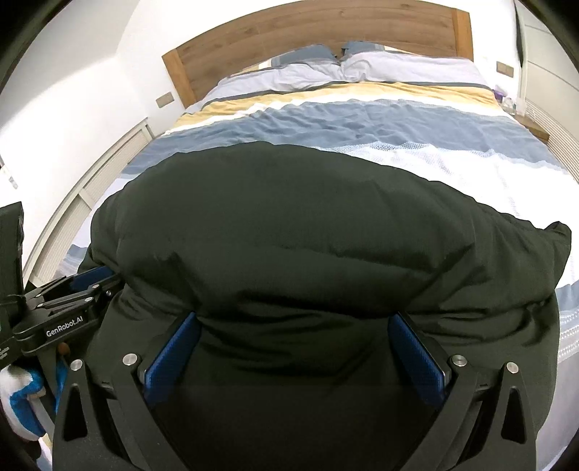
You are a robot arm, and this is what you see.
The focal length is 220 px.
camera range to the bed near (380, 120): 46.4 cm.
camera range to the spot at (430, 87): 60.0 cm.
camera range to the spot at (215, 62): 94.9 cm.
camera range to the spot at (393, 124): 43.9 cm.
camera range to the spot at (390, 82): 67.0 cm.
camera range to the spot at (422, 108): 49.7 cm.
